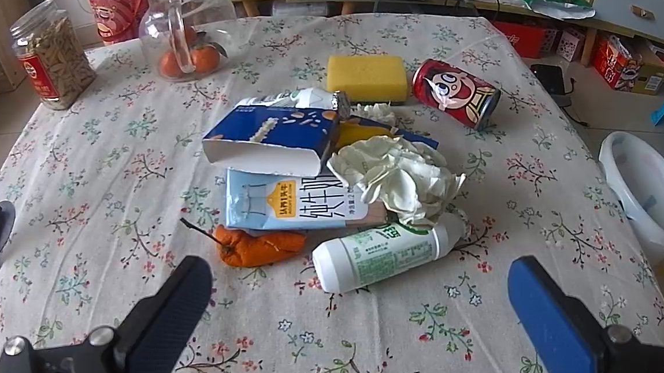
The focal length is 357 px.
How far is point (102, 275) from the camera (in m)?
0.23
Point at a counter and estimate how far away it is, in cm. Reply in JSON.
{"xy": [83, 154], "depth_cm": 32.2}
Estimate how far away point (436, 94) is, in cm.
35.2
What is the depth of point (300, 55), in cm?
45.3
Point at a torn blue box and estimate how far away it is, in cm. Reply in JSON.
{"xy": [272, 137], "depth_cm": 23.7}
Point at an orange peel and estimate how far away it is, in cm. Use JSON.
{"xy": [256, 248], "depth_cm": 24.9}
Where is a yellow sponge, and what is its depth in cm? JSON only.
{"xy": [367, 77], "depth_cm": 37.2}
